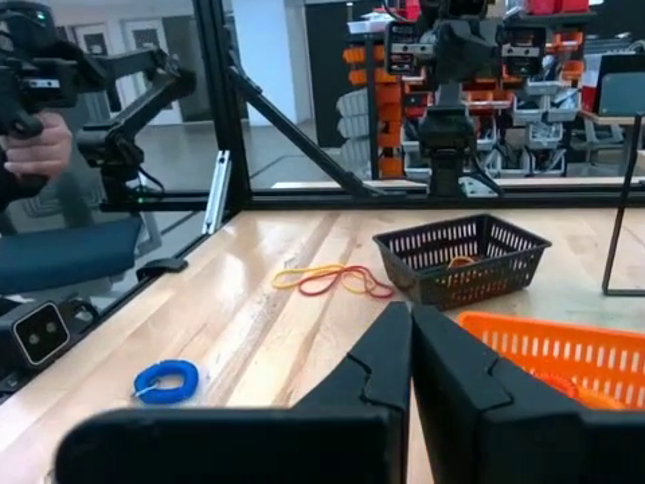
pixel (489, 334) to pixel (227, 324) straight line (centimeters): 26
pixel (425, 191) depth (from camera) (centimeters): 73
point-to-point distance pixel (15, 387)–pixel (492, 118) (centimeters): 213
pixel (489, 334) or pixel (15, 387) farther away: pixel (15, 387)
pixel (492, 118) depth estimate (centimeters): 207
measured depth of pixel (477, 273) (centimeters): 41
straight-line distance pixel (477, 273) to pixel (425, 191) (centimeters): 34
